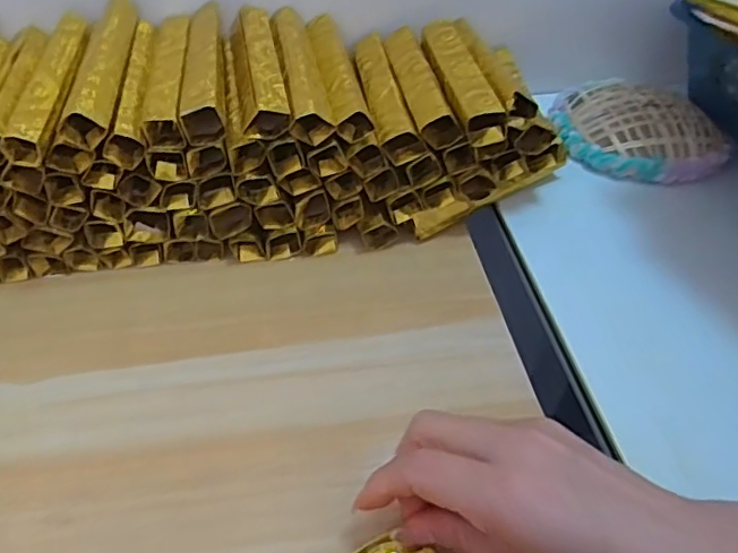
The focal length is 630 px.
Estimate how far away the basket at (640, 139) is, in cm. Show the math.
Endpoints: (547, 112), (732, 151)
True size ≈ 14.0 cm
Apparent size = sqrt((732 - 547)^2 + (151 - 112)^2) = 189 px
Distance from the camera = focal length * true size / apparent size = 630 * 14.0 / 189 = 46.7 cm
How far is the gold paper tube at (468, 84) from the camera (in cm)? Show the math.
Endpoints: (434, 22), (497, 144)
True size ≈ 9.2 cm
Apparent size = sqrt((497 - 434)^2 + (144 - 22)^2) = 137 px
Distance from the camera = focal length * true size / apparent size = 630 * 9.2 / 137 = 42.3 cm
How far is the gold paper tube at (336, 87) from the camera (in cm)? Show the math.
Endpoints: (318, 17), (359, 142)
True size ≈ 8.8 cm
Apparent size = sqrt((359 - 318)^2 + (142 - 17)^2) = 132 px
Distance from the camera = focal length * true size / apparent size = 630 * 8.8 / 132 = 42.0 cm
